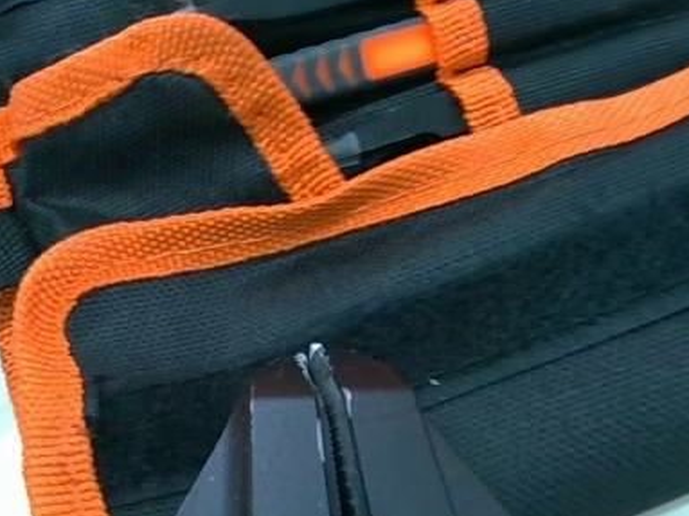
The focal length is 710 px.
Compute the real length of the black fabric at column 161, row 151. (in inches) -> Best guess, 1.7 inches.
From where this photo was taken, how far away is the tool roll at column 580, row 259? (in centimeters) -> 10.8 centimeters from the camera.
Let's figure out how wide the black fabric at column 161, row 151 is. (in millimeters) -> Probably around 23 millimeters.
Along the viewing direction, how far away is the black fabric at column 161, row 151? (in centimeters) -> It's roughly 12.3 centimeters from the lens.
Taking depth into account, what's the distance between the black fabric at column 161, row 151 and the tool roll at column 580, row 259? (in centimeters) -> The distance is about 7.1 centimeters.
